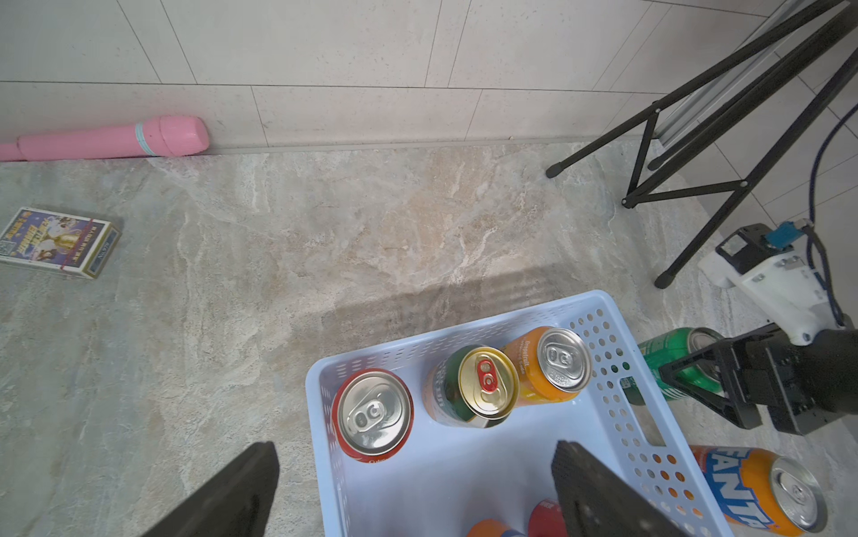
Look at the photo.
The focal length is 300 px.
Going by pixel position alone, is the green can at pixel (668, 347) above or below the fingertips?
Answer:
The green can at pixel (668, 347) appears above the fingertips in the image.
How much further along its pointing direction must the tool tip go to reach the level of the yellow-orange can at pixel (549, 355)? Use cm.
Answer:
Still 14.1 centimeters.
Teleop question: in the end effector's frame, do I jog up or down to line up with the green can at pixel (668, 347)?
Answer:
To aim directly at the green can at pixel (668, 347), the end effector must shift, in its own frame, down.
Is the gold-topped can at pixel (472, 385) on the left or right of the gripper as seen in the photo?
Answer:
Pretty sure it's right.
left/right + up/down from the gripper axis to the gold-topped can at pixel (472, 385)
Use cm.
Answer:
To center the gold-topped can at pixel (472, 385) on the tool axis, the gripper moves 4.4 centimeters right and 8.7 centimeters down.
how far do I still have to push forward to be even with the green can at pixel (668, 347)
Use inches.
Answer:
That'd be 7.1 inches.
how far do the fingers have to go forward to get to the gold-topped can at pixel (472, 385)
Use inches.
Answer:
Looks like 4.5 inches.
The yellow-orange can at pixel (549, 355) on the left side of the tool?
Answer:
No
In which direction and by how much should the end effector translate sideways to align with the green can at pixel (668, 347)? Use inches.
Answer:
10.1 inches right to line up with the green can at pixel (668, 347).
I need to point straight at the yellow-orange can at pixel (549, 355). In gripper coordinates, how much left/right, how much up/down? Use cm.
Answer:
Aligning the claw with the yellow-orange can at pixel (549, 355) in the tool frame takes 11.5 centimeters right and 8.2 centimeters down.
